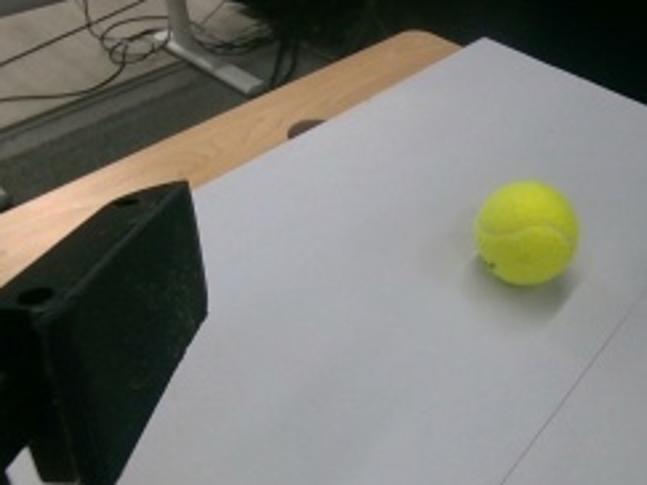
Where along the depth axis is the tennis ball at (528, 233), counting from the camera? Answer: About 334 mm.
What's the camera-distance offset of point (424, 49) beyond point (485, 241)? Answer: About 325 mm.
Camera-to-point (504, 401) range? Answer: About 310 mm.
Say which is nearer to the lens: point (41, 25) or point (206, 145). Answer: Point (206, 145).
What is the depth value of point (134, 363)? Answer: About 81 mm.
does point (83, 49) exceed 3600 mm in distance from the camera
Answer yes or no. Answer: No.
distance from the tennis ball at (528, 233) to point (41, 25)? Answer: About 2401 mm.
